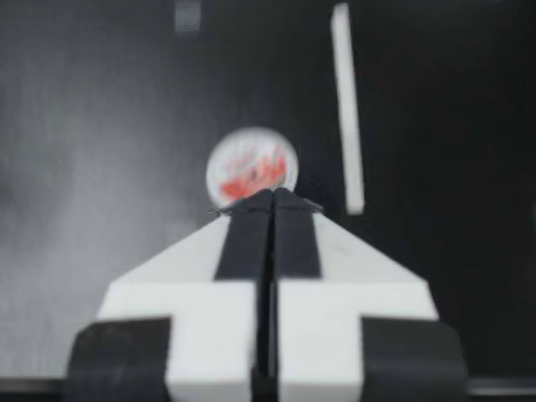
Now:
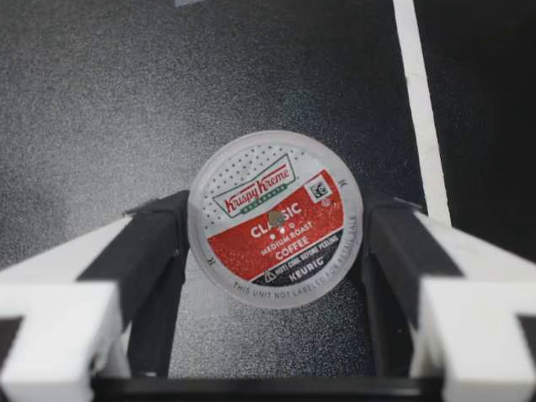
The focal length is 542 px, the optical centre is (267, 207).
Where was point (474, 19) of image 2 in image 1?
[388, 57]
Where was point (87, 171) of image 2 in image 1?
[95, 138]
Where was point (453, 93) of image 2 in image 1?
[369, 106]
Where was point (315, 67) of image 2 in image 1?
[275, 79]
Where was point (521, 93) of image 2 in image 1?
[415, 110]
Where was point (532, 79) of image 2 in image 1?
[422, 101]
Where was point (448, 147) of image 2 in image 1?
[362, 142]
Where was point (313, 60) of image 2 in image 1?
[274, 74]
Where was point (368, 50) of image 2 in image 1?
[313, 70]
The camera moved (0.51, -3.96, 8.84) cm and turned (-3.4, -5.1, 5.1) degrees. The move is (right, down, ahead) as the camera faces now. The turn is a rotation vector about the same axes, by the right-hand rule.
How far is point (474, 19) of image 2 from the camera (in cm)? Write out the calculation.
Match in image 1: (388, 57)
Lens distortion: small
Corrected for the turn = (388, 57) rotated by (3.4, 5.1, -5.1) degrees = (427, 5)
Parallax in x = 427 − 474 = -47 px
Pixels from centre = 427 − 267 = 160 px
Depth = (focal length × move right − pixels from centre × move ahead) ÷ parallax = (542 × 0.51 − 160 × 8.84) ÷ (-47) = (276.42 − 1414.4) ÷ (-47) = -1137.98 ÷ (-47) = 24.2 cm
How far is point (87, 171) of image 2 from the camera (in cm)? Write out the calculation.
Match in image 1: (95, 138)
Lens distortion: small
Corrected for the turn = (95, 138) rotated by (3.4, 5.1, -5.1) degrees = (139, 120)
Parallax in x = 139 − 87 = 52 px
Pixels from centre = 139 − 267 = -128 px
Depth = (focal length × move right − pixels from centre × move ahead) ÷ parallax = (542 × 0.51 − (-128) × 8.84) ÷ 52 = (276.42 − (-1131.52)) ÷ 52 = 1407.94 ÷ 52 = 27.1 cm
